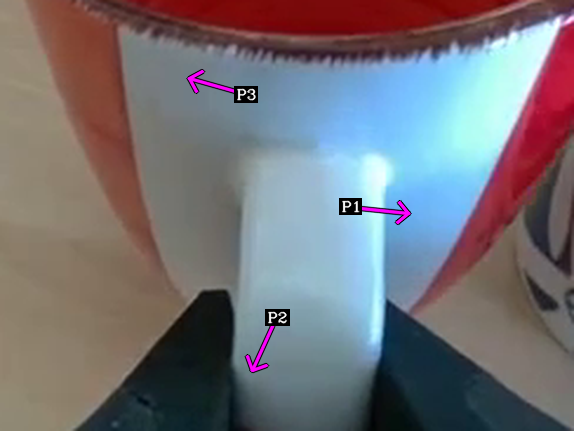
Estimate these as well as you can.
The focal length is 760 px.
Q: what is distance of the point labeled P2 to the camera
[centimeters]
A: 8.0 cm
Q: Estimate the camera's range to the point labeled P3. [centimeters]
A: 8.4 cm
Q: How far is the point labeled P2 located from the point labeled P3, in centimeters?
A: 3.2 cm
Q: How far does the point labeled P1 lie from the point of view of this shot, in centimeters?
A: 10.0 cm
